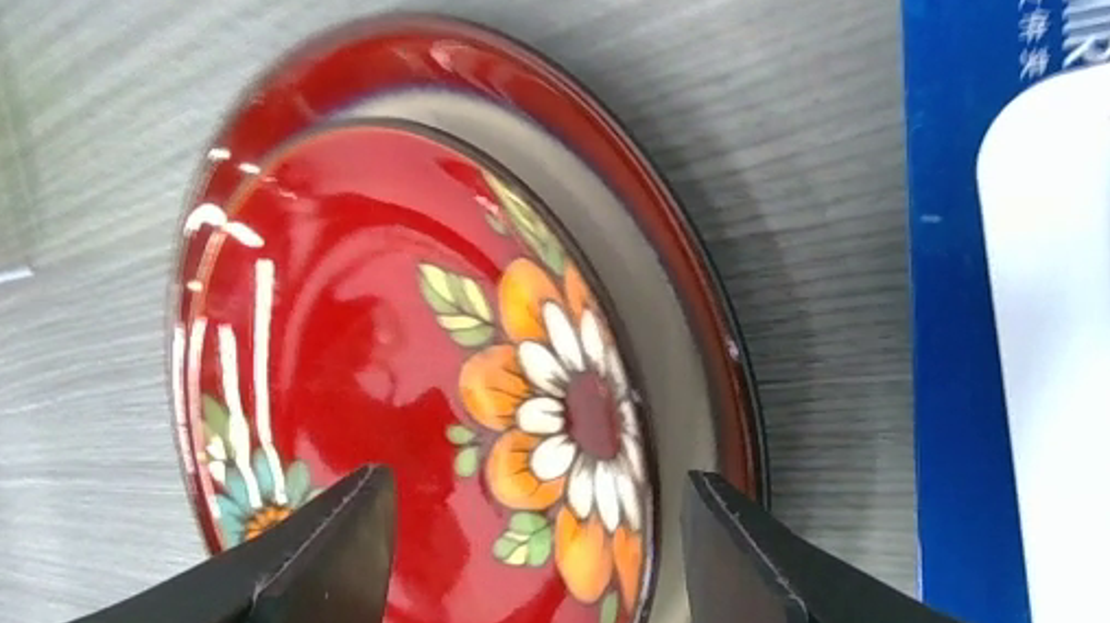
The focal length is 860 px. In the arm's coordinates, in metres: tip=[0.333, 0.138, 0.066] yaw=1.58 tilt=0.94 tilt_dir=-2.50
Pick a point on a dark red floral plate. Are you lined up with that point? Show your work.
Dark red floral plate: pixel (442, 278)
Going straight down, the gripper lands at: (614, 463)
Gap right in the picture ≈ -0.051 m
Gap up in the picture ≈ 0.033 m
Picture right, in the arm's axes = (cos(yaw), sin(yaw)) = (cos(1.58), sin(1.58)) = (-0.009, 1.000)
Picture up, in the arm's axes = (-sin(yaw), cos(yaw)) = (-1.000, -0.009)
Move = gap right × picture right + gap up × picture up = -0.051 × (-0.009, 1.000) + 0.033 × (-1.000, -0.009) = (-0.033, -0.051) m
Target = tip + move = (0.333, 0.138) + (-0.033, -0.051) = (0.300, 0.087) m
Distance to move = √((-0.033)² + (-0.051)²) = 0.061 m
Lined up (within 0.02 m)? 0.061 ≥ 0.02, so no
